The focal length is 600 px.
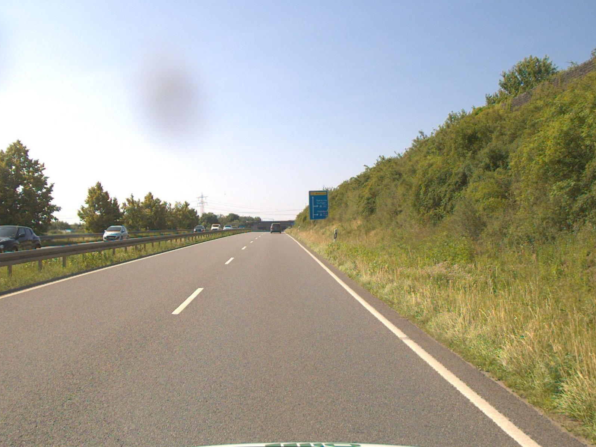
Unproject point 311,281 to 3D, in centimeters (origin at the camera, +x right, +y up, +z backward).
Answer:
(35, -146, -1584)

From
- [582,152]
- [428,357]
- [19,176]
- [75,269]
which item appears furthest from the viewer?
[19,176]

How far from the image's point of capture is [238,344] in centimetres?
750

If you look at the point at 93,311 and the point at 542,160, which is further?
the point at 542,160

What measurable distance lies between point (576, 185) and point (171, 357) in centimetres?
1163

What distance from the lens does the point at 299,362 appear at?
6.62 meters

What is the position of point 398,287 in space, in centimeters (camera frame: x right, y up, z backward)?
(207, -126, -1248)

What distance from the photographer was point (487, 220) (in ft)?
60.6

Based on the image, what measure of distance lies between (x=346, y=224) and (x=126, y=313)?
44.4m

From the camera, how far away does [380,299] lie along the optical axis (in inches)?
490

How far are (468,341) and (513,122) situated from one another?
17.5 metres

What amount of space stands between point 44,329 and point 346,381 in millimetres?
4825

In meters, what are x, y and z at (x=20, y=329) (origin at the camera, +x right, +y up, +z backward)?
(-3.88, -1.41, -8.29)

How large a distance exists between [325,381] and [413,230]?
76.1 ft

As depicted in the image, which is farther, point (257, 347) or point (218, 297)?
point (218, 297)

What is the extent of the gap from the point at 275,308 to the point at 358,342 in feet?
10.0

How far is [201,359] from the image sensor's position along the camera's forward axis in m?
6.80

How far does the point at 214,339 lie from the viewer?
787cm

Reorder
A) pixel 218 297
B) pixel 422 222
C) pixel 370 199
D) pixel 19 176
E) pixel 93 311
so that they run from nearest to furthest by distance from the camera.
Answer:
pixel 93 311 → pixel 218 297 → pixel 422 222 → pixel 370 199 → pixel 19 176

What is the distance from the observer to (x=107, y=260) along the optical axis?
22455 millimetres

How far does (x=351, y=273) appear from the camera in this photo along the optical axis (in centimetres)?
1757

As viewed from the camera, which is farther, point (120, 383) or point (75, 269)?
point (75, 269)

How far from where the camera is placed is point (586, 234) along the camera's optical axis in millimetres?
13634
